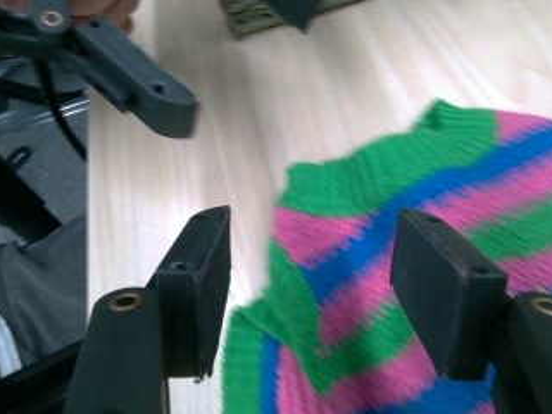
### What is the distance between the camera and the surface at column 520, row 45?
Around 20.1 centimeters

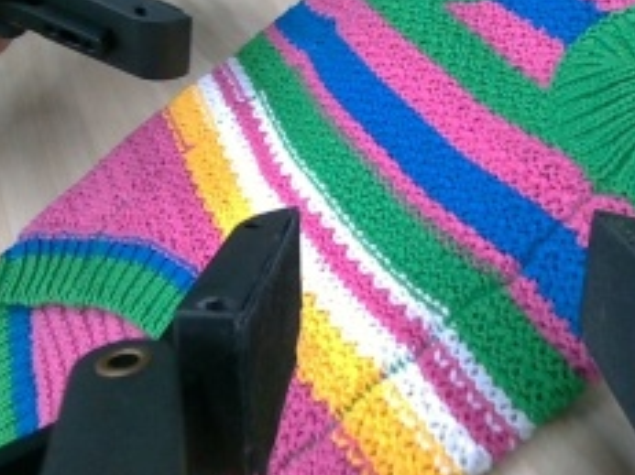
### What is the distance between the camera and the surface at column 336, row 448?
Around 13.2 centimeters

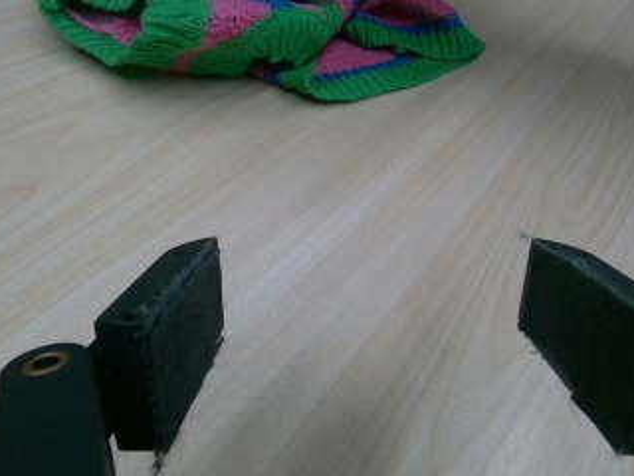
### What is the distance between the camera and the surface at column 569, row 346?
Around 8.0 centimeters

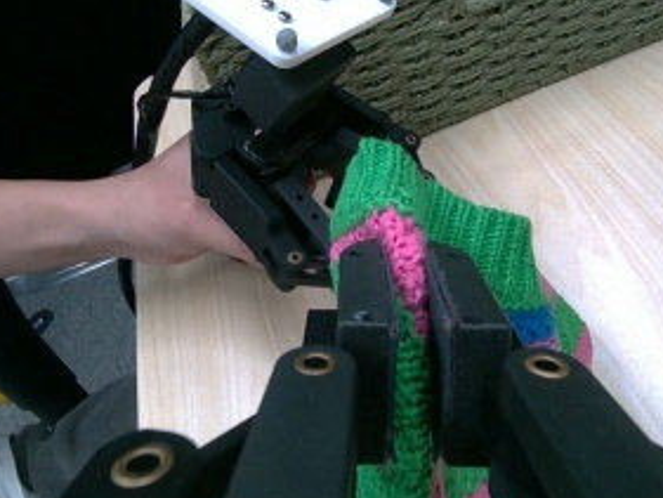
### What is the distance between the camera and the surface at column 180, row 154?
Around 25.0 centimeters

